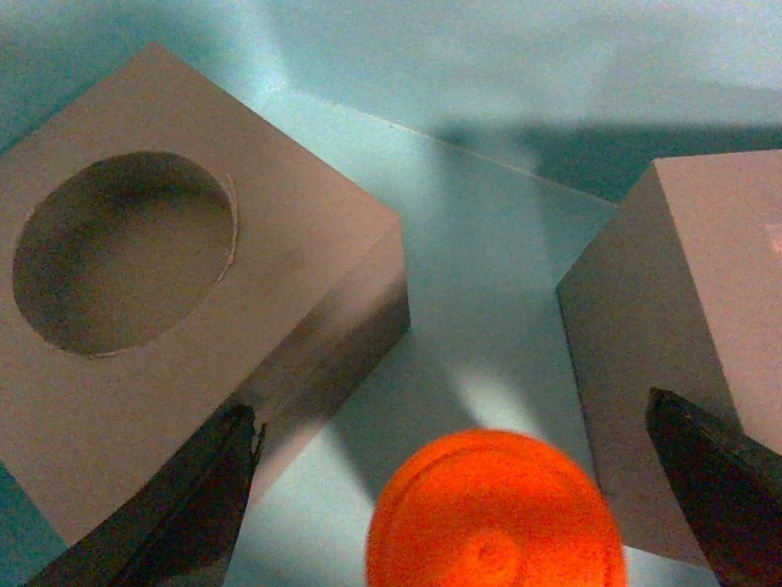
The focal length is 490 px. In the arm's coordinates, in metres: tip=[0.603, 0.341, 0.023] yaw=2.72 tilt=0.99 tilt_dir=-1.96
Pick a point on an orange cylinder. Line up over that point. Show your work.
Orange cylinder: at (495, 521)
Going straight down, the gripper lands at: (429, 408)
Offset right in the image: about 0.010 m
Offset up in the image: about -0.022 m
Image right, in the arm's axes = (cos(yaw), sin(yaw)) = (cos(2.72), sin(2.72)) = (-0.912, 0.409)
Image up, in the arm's axes = (-sin(yaw), cos(yaw)) = (-0.409, -0.912)
Move = offset right * image right + offset up * image up = 0.010 * (-0.912, 0.409) + (-0.022) * (-0.409, -0.912) = (0.000, 0.024) m
New position = tip + move = (0.603, 0.341) + (0.000, 0.024) = (0.603, 0.365) m
Length of the move = sqrt(0.000^2 + 0.024^2) = 0.024 m
Lined up before moving (within 0.02 m)? 0.024 >= 0.02, so no
